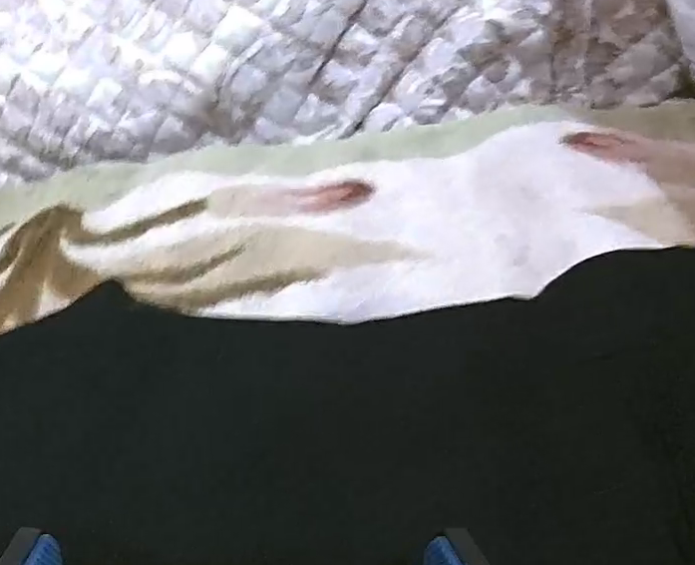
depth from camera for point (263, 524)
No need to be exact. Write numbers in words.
sixteen centimetres
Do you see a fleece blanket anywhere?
yes
